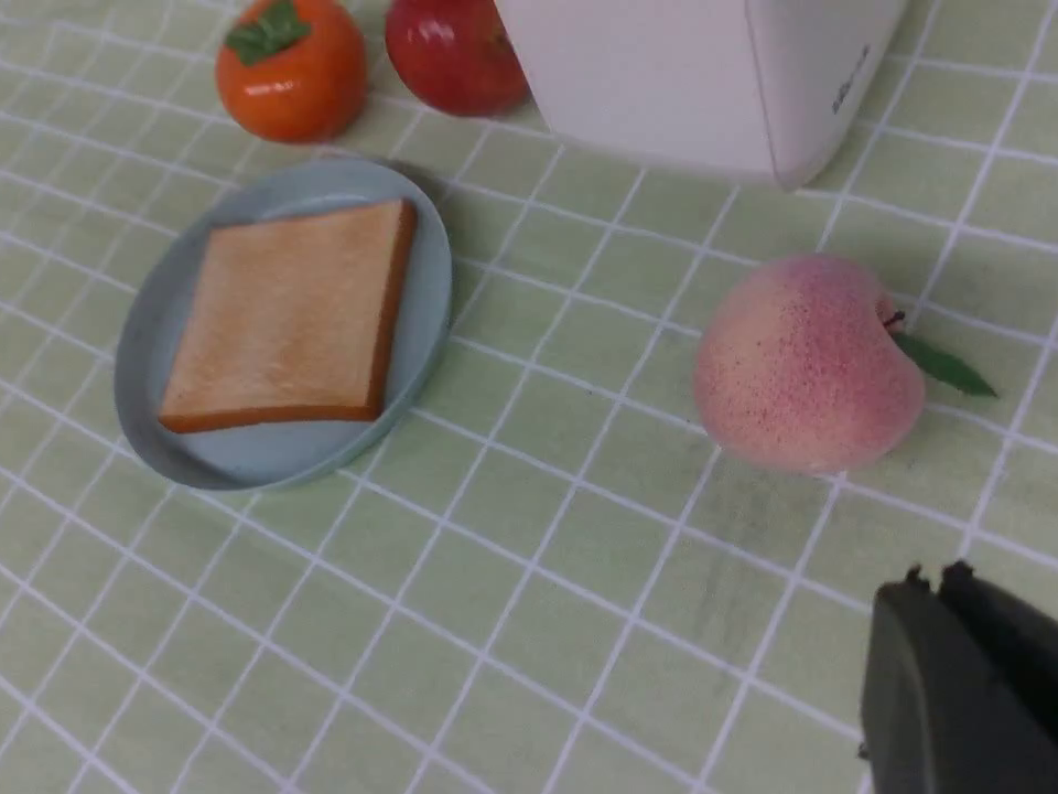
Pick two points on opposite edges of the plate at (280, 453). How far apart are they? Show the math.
Physical size ≈ 18.7 cm
Opposite edges: (135, 451), (436, 211)
Size in pixels = √((436 - 135)² + (451 - 211)²) = 385 px
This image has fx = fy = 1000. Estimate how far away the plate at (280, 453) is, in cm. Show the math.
Distance from the camera = focal length × physical size / size in pixels = 1000 × 18.7 / 385 = 48.6 cm
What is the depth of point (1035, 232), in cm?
39.4
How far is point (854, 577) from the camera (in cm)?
35.8
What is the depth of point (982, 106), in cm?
42.8
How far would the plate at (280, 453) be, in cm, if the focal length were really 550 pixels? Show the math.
Distance from the camera = focal length × physical size / size in pixels = 550 × 18.7 / 385 = 26.7 cm
